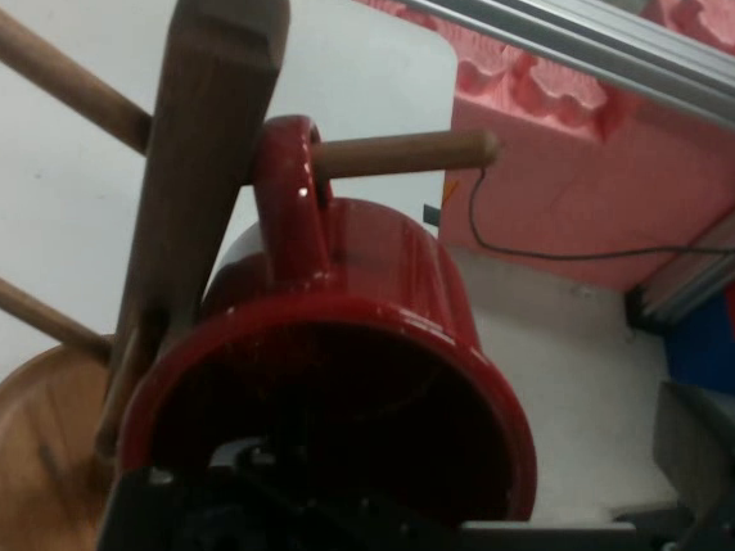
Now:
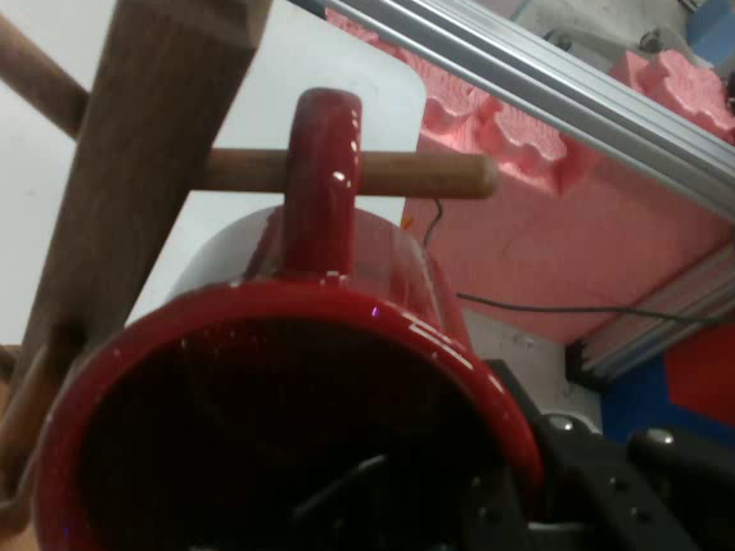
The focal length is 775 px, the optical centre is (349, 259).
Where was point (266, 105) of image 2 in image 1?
[303, 90]
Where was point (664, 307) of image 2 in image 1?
[723, 242]
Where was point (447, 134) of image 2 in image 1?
[484, 94]
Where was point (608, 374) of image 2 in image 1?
[670, 316]
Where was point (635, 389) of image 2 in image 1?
[699, 328]
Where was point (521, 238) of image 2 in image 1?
[568, 189]
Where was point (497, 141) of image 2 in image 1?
[535, 96]
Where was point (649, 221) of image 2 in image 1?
[697, 158]
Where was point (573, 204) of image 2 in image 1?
[618, 150]
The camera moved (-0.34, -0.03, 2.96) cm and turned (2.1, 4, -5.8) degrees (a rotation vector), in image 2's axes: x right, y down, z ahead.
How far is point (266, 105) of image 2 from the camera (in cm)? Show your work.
In image 1: (303, 90)
Lens distortion: small
Without the rotation = (303, 90) rotated by (-2.1, -4, 5.8) degrees = (265, 112)
Disparity in y = 112 - 105 = 7 px, too small to triangulate
Depth ≈ 57.8 cm
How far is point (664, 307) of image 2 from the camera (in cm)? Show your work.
In image 1: (723, 242)
Lens distortion: small
Without the rotation = (723, 242) rotated by (-2.1, -4, 5.8) degrees = (657, 305)
Disparity in x = 657 - 664 = -7 px, too small to triangulate
Depth ≈ 122.8 cm
